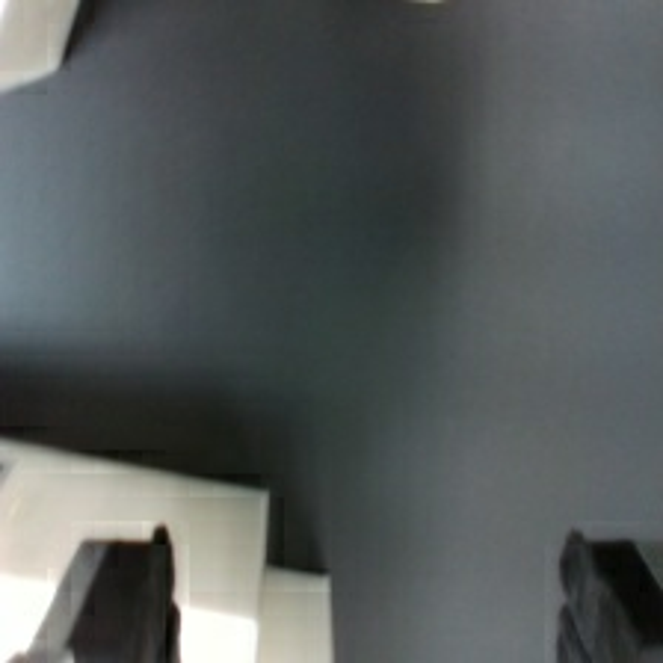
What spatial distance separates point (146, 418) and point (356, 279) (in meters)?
0.064

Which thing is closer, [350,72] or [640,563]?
[640,563]

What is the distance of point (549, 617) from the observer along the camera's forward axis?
6.39 inches

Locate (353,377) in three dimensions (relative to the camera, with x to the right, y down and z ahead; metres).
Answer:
(0.005, 0.008, 0.137)

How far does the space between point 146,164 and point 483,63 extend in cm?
8.8

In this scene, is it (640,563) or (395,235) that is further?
(395,235)

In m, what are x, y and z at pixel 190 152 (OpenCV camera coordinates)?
(-0.037, -0.025, 0.120)

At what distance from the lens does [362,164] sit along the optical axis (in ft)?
0.408

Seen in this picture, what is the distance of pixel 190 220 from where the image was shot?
0.406 feet

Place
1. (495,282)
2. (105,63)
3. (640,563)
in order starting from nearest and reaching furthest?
(640,563), (105,63), (495,282)

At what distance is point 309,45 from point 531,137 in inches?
2.40

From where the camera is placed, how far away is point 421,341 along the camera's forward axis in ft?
0.449

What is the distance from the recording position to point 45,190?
0.390 ft

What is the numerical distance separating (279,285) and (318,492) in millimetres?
40

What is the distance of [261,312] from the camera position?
0.130 metres

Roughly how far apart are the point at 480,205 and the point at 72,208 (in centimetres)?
10.8

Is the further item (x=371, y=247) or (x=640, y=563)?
(x=371, y=247)

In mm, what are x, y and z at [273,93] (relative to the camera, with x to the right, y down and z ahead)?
(-16, -33, 119)

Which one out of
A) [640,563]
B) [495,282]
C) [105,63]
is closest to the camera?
[640,563]

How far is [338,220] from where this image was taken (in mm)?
127

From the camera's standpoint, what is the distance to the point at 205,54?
11.5cm

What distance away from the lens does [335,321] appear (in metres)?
0.133

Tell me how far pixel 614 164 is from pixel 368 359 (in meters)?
0.074
